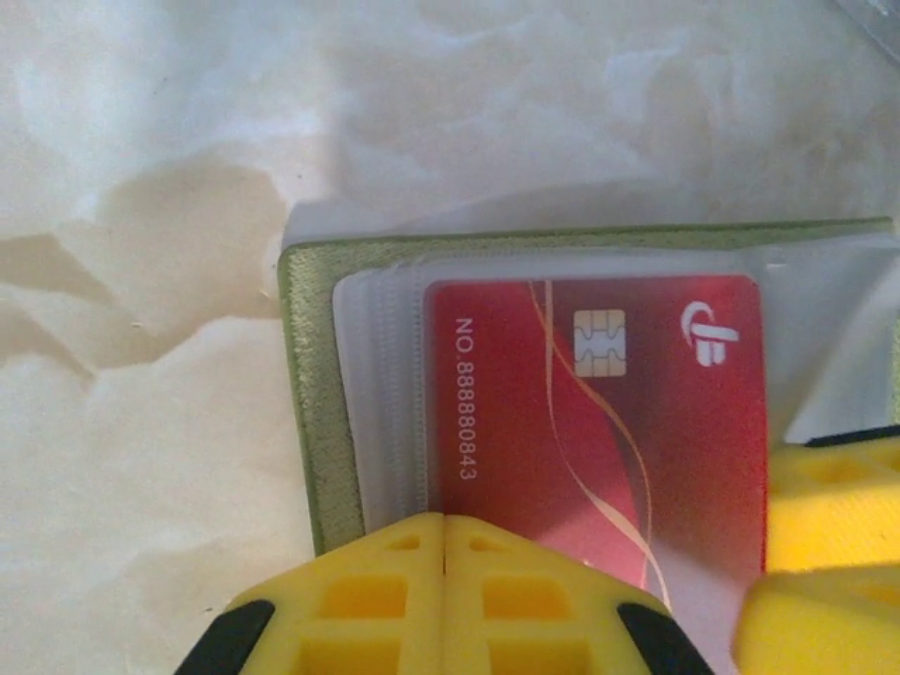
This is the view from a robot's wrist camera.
As pictured, is the olive-green bifold card holder at x=312, y=408 to the left or the right of the gripper fingers?

left

Should the robot shift its gripper right or left to close the space between the gripper and the red plastic card at x=598, y=423?

right

